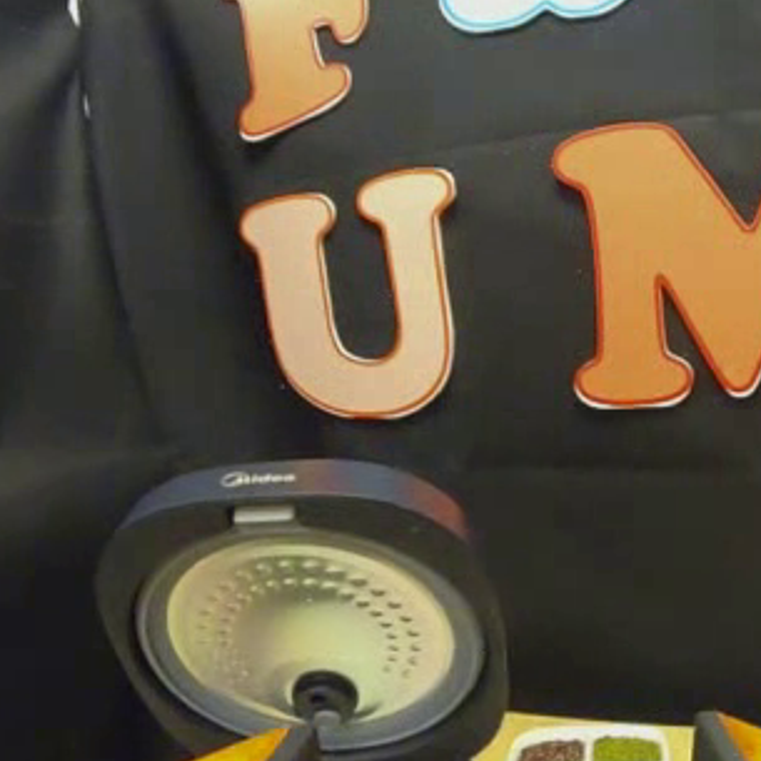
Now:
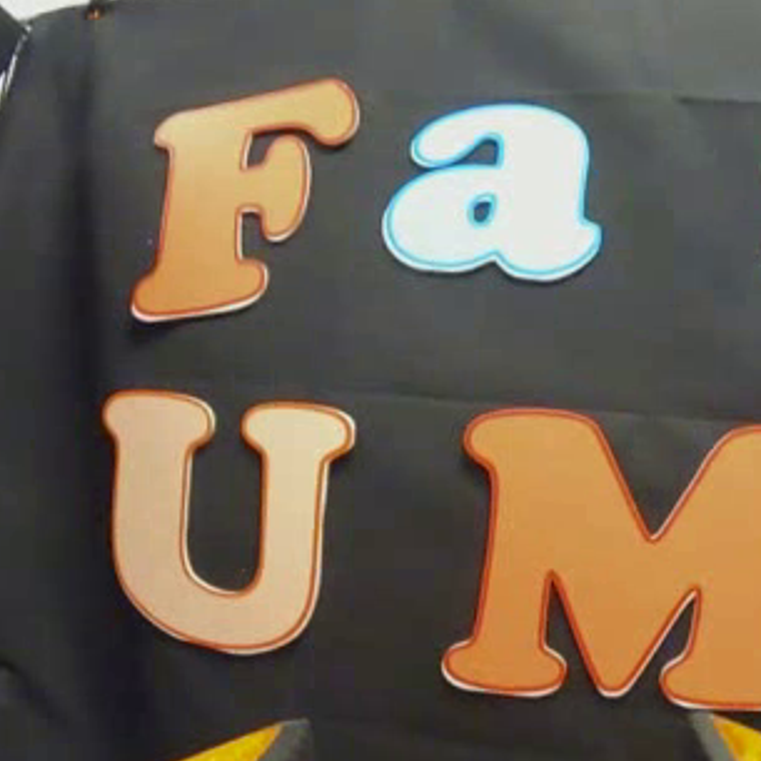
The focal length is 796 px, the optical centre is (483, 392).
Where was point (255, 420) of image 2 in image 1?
[368, 196]
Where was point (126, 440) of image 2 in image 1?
[263, 245]
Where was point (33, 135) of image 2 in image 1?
[119, 23]
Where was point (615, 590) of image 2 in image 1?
[723, 285]
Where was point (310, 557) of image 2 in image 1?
[440, 308]
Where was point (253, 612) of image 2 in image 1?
[400, 373]
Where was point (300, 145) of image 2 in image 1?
out of view
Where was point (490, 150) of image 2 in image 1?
out of view
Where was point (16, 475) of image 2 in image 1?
[181, 308]
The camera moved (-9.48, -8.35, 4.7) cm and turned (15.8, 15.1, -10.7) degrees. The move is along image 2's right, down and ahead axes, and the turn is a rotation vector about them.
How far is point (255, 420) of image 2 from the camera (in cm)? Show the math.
Same point in image 1: (368, 196)
Lens distortion: too large to triangulate
Depth by eye ≈ 84.9 cm
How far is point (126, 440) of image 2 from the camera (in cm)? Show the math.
Same point in image 1: (263, 245)
Lens distortion: too large to triangulate
Depth by eye ≈ 89.0 cm
